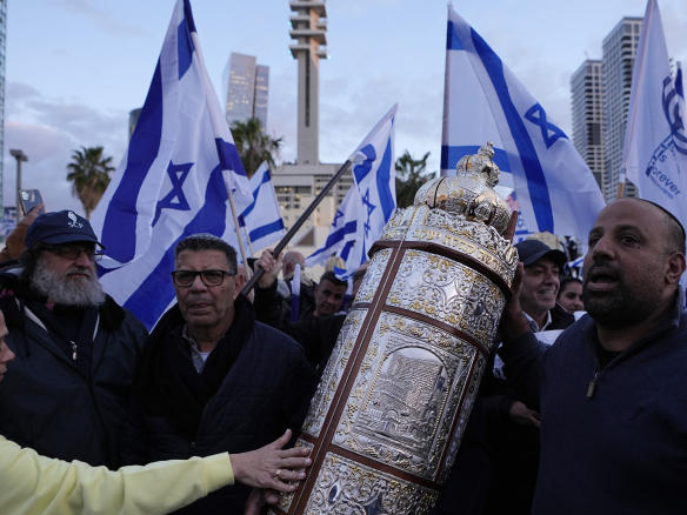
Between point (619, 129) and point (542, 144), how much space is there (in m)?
25.2

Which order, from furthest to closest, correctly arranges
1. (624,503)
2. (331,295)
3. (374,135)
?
(374,135)
(331,295)
(624,503)

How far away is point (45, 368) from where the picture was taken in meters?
2.90

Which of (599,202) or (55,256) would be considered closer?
(55,256)

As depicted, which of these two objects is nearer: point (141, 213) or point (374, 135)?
point (141, 213)

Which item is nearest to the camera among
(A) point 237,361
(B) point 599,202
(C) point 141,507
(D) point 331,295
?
(C) point 141,507

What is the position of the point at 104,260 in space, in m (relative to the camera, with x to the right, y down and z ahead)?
(-1.88, 0.03, 4.87)

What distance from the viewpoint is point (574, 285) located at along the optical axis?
5017 mm

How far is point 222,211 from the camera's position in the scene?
5.08 m

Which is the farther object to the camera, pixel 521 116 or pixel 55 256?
pixel 521 116

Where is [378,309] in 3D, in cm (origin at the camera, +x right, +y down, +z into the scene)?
(13, 19, 209)

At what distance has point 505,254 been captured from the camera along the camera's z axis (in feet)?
7.21

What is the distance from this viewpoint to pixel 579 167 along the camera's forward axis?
479 centimetres

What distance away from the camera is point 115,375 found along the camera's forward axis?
303 centimetres

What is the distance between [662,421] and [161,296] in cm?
396

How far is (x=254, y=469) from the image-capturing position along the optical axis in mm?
2017

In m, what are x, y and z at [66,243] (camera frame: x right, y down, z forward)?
(-1.43, -0.06, 3.23)

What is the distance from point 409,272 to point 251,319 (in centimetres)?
113

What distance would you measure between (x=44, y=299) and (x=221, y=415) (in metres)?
1.22

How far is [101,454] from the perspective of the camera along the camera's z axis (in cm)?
291

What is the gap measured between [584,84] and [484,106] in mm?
80843

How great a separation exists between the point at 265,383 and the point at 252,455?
2.36 feet

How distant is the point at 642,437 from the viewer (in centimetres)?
162
